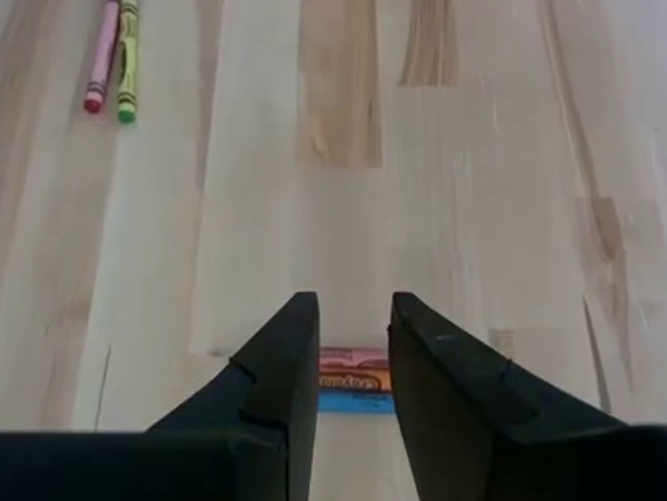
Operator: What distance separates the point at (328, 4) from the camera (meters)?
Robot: 0.300 m
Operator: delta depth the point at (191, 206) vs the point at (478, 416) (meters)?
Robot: 0.188 m
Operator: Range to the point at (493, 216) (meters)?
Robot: 0.256 m
